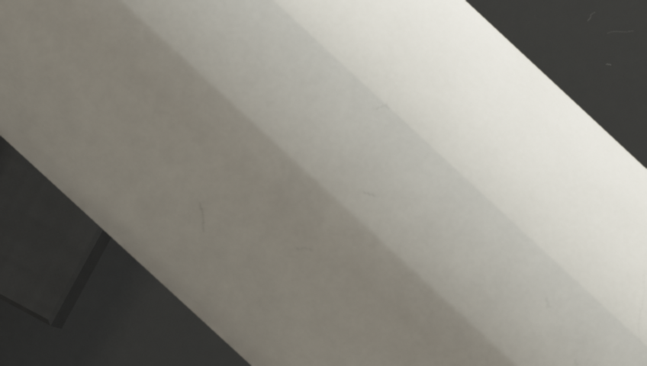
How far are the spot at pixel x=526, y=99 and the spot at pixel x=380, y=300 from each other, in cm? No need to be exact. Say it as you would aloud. four centimetres
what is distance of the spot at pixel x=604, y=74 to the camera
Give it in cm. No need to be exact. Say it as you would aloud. one hundred forty-four centimetres
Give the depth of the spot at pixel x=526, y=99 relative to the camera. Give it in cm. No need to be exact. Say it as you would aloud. thirty-one centimetres
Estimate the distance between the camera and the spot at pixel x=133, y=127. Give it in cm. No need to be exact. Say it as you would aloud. thirty centimetres
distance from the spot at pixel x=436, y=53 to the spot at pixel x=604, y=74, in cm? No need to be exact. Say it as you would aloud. one hundred sixteen centimetres
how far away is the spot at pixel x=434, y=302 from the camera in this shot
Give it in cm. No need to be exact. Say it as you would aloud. twenty-nine centimetres
